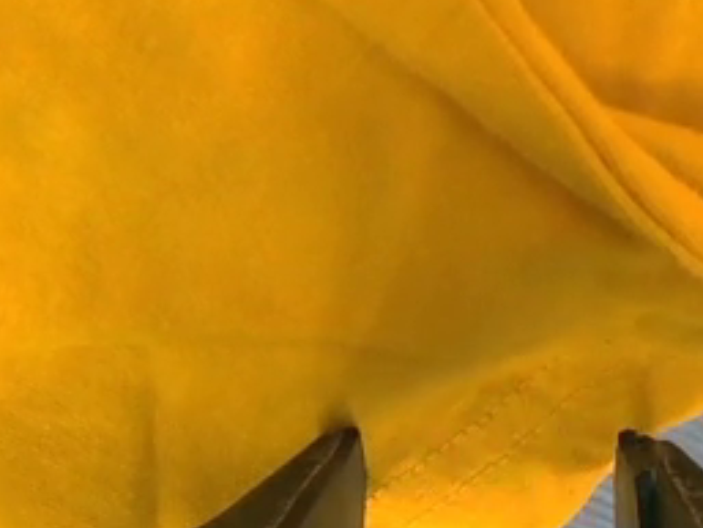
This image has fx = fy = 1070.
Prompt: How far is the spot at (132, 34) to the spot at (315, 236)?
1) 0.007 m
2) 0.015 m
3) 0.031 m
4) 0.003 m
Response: 3)

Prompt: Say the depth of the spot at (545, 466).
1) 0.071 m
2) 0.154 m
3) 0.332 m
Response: 2)

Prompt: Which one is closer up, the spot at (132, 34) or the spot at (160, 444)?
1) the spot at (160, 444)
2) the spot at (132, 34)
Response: 2)

